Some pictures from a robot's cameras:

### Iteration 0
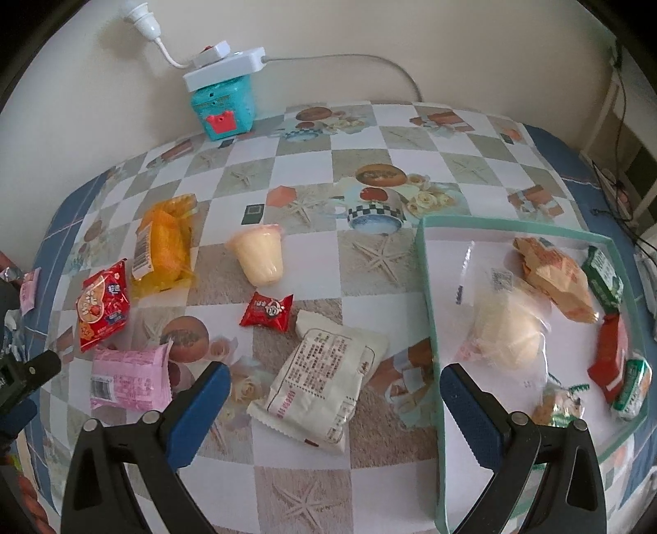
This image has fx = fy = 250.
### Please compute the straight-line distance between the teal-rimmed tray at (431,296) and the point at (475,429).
3.7 inches


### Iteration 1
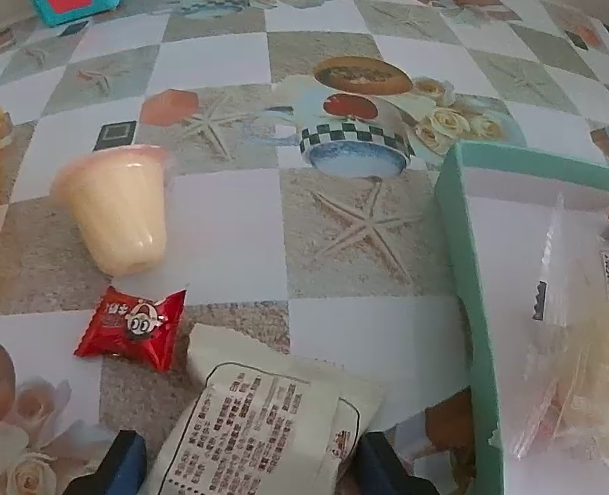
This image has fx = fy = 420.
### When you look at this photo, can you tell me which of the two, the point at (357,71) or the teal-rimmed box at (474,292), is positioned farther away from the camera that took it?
the point at (357,71)

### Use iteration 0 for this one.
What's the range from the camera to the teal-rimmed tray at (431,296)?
5.9 inches

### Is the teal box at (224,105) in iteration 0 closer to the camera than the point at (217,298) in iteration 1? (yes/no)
no

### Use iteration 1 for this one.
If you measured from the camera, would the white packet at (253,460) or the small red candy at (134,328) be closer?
the white packet

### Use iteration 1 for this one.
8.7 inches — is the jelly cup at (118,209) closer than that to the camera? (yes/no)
yes

